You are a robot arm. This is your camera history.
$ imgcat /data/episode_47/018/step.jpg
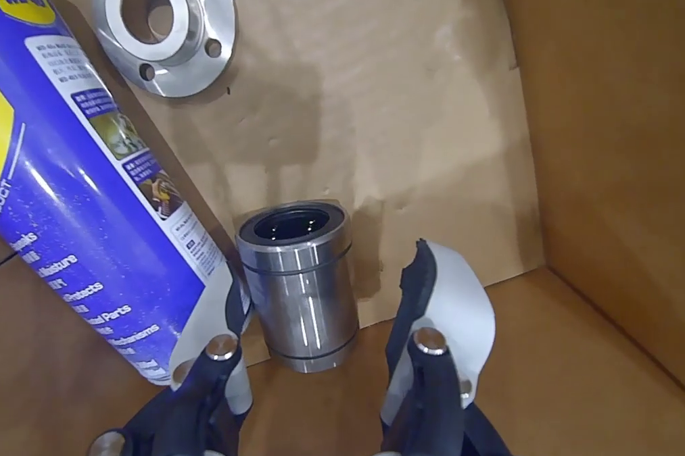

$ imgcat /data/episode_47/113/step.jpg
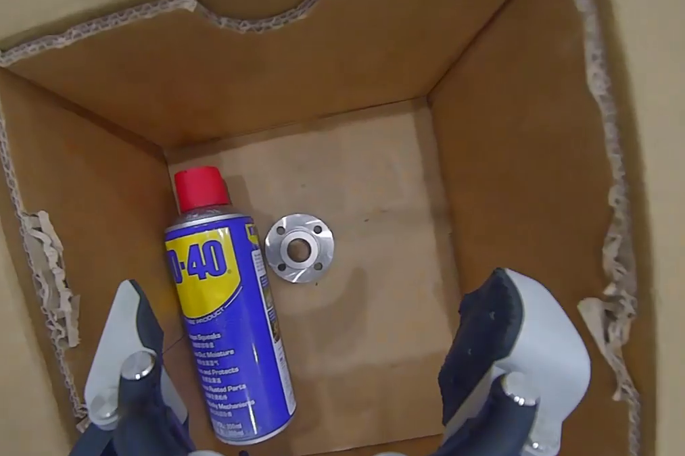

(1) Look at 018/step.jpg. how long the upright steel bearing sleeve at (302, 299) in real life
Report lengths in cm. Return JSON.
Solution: {"result_cm": 8.4}
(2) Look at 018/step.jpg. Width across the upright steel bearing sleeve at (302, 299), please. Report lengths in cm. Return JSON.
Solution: {"result_cm": 4.6}
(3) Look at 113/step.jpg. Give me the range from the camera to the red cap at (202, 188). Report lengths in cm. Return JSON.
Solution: {"result_cm": 21.8}
